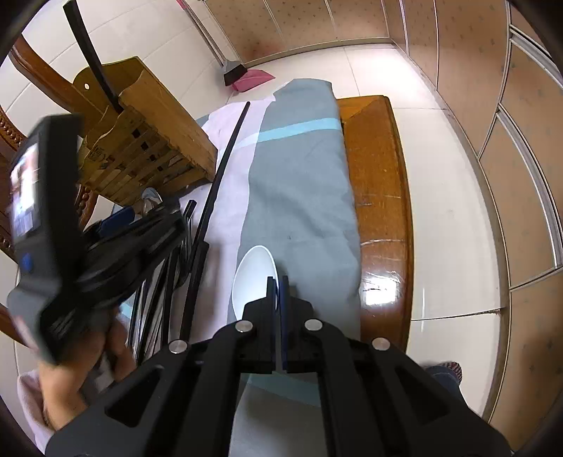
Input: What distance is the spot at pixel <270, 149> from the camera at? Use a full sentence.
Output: The z-distance from the camera to the spot at pixel <270, 149> is 0.198 metres.
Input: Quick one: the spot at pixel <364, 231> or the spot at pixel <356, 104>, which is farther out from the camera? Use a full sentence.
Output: Given the spot at pixel <356, 104> and the spot at pixel <364, 231>, the farther one from the lens is the spot at pixel <356, 104>.
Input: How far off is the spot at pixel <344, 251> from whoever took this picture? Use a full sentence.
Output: Measured from the camera, the spot at pixel <344, 251> is 0.133 metres away.
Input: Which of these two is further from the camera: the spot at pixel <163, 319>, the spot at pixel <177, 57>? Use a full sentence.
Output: Looking at the spot at pixel <163, 319> and the spot at pixel <177, 57>, the one further back is the spot at pixel <177, 57>.
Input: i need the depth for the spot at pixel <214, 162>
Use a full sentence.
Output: The distance between the lens and the spot at pixel <214, 162> is 0.242 metres.
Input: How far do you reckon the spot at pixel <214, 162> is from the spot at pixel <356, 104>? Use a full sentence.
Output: The distance separating the spot at pixel <214, 162> and the spot at pixel <356, 104> is roughly 0.178 metres.
